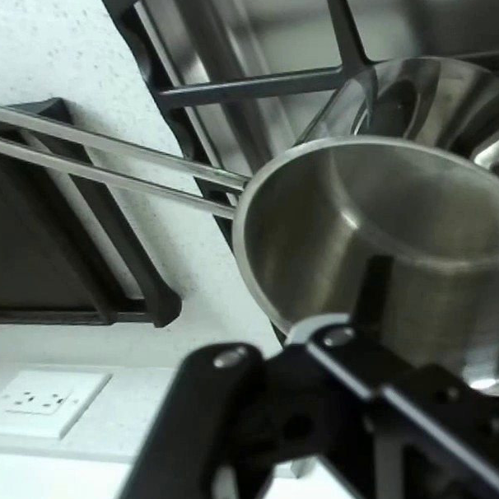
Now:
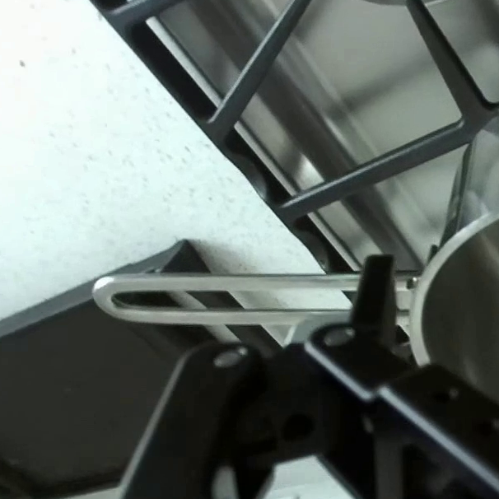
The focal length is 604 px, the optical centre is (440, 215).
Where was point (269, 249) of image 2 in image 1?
[143, 132]
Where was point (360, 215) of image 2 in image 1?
[236, 125]
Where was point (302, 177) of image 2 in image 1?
[190, 74]
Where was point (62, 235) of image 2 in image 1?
out of view
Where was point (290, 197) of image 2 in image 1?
[172, 87]
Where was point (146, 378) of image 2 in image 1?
out of view
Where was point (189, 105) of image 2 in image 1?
out of view
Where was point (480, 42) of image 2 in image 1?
[387, 5]
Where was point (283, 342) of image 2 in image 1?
[135, 224]
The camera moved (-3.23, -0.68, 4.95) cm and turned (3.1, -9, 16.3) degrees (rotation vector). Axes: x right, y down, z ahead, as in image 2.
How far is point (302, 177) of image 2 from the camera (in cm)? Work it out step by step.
Same point in image 1: (190, 74)
Lens distortion: small
Without the rotation = (190, 74) rotated by (-3.1, 9, -16.3) degrees = (273, 172)
Disparity in x = 273 - 302 = -29 px
Pixels from centre = 273 - 440 = -167 px
Depth = (focal length * move right - pixels from centre * move ahead) / disparity = (604 * (-3.23) - (-167) * 4.95) / (-29) = (-1950.92 - (-826.65)) / (-29) = -1124.27 / (-29) = 38.8 cm
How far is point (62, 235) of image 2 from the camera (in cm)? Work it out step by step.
Same point in image 1: out of view, so can't triangulate
Depth ≈ 46.5 cm
